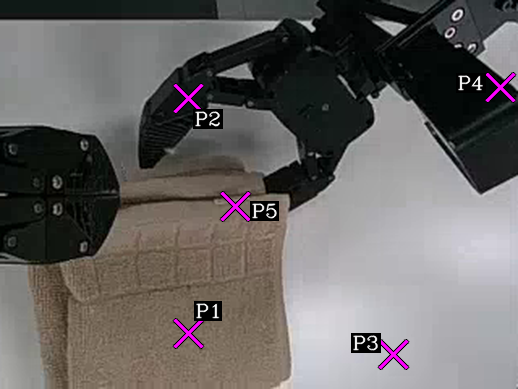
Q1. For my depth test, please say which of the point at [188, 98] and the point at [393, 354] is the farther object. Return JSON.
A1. {"value": "point at [393, 354]"}

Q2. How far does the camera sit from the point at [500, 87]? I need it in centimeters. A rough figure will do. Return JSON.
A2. {"value_cm": 15}

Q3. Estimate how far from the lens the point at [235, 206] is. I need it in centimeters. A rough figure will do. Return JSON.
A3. {"value_cm": 27}

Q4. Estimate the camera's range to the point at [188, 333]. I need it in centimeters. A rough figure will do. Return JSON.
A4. {"value_cm": 27}

